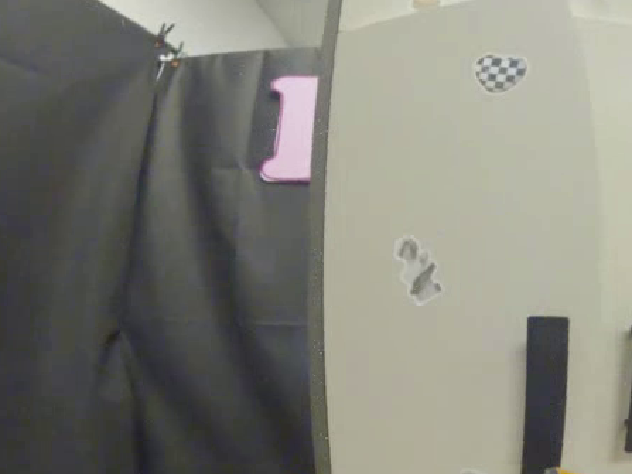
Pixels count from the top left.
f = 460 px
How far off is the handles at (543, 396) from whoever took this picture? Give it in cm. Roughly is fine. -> 32
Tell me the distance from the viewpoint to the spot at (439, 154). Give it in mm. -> 408
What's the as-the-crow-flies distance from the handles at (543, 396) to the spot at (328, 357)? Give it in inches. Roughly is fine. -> 8
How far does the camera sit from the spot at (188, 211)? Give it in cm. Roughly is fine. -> 109
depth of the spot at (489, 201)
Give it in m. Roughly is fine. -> 0.38
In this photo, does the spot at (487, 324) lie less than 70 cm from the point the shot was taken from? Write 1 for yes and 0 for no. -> 1
